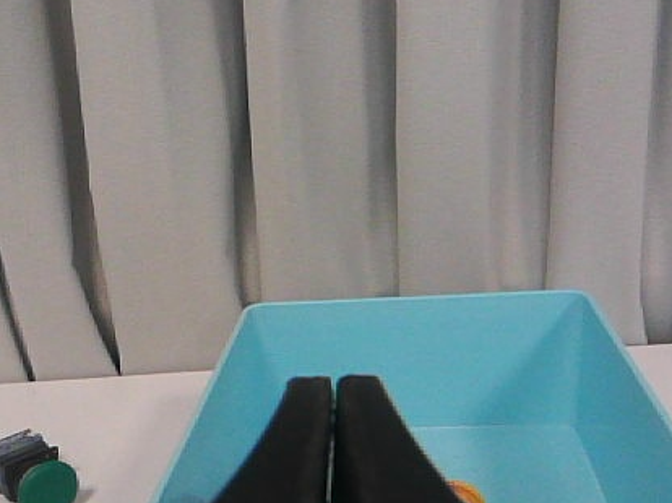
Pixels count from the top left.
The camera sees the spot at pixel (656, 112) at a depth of 619 millimetres.
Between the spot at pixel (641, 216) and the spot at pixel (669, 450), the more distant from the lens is the spot at pixel (641, 216).
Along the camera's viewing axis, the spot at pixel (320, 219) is 654 millimetres out.
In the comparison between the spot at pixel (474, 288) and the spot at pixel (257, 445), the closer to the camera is the spot at pixel (257, 445).
